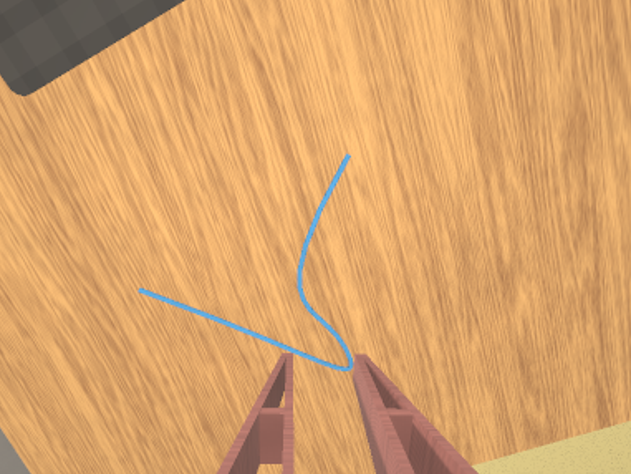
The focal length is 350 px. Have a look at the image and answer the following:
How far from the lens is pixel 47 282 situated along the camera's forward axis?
1.152 feet

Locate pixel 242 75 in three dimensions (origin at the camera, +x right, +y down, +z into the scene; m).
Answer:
(-0.071, -0.151, 0.338)

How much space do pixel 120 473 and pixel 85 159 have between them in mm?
384

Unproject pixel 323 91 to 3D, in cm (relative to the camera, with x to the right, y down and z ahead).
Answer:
(0.6, -13.8, 34.8)

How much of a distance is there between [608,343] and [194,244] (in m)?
0.501

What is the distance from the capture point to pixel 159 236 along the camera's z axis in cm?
35.5

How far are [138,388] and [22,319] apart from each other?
14.8cm

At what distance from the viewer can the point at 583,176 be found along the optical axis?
0.391 meters

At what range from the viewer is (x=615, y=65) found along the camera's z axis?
373 mm

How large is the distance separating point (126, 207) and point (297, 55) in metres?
0.225

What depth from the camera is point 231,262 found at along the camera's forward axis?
36.8 cm

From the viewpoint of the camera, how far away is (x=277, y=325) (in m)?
0.387

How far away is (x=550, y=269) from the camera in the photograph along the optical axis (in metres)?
0.407

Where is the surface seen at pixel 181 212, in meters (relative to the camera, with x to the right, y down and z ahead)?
(-0.141, -0.024, 0.354)

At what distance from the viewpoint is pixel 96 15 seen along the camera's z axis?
12.43 inches

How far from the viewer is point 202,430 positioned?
40.2 centimetres
